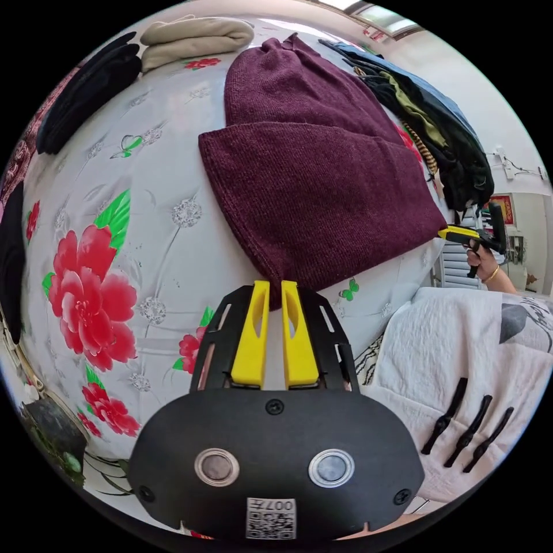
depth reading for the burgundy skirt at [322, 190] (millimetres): 167
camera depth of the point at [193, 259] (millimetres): 145
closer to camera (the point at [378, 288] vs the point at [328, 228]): point at [328, 228]
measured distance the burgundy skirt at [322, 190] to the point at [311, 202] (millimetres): 23
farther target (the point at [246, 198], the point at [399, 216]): point at [399, 216]
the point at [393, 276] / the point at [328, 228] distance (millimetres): 159
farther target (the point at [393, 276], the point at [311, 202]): point at [393, 276]
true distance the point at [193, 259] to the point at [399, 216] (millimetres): 293
